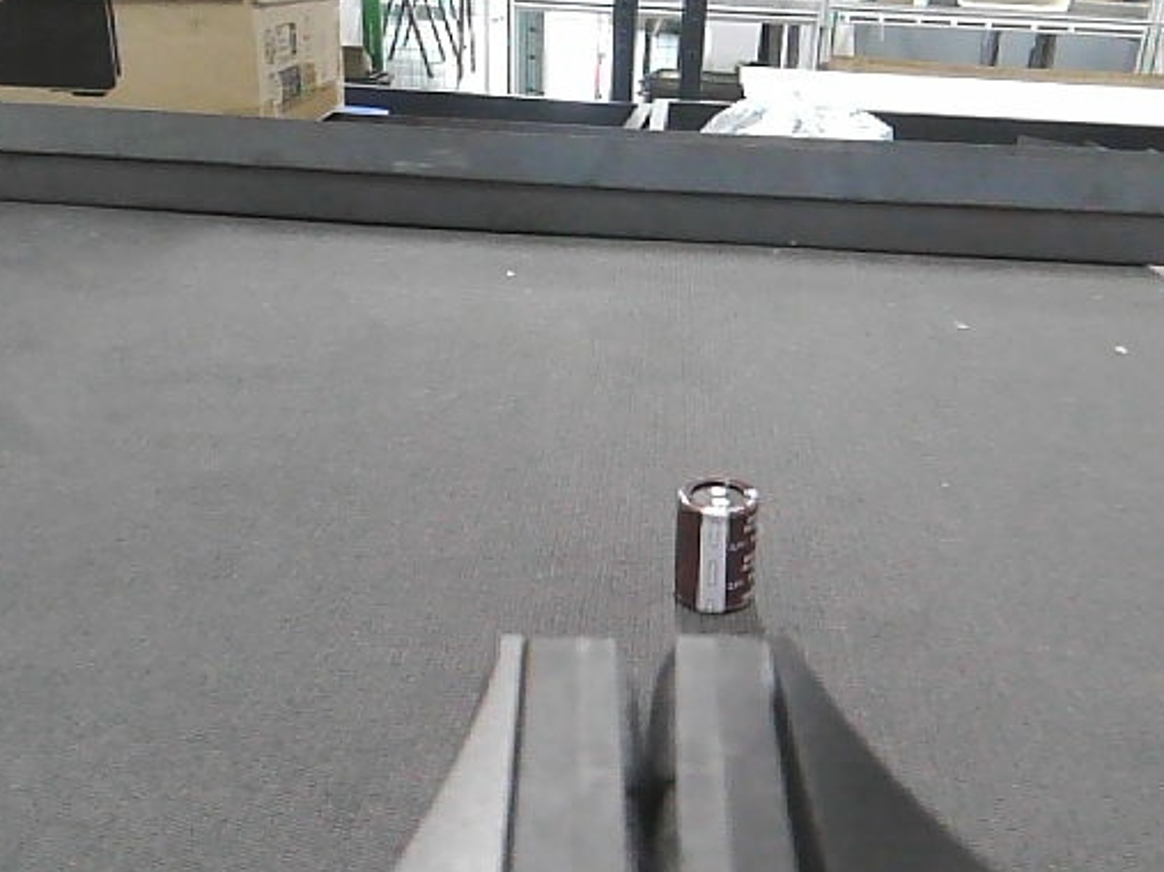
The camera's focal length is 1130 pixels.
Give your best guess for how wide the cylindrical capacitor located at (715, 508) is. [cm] 2.7
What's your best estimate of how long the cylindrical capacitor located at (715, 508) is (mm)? 48
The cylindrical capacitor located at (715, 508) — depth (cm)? 39.5
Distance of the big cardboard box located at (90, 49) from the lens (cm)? 88.4
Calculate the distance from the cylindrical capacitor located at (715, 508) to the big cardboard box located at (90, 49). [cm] 73.6
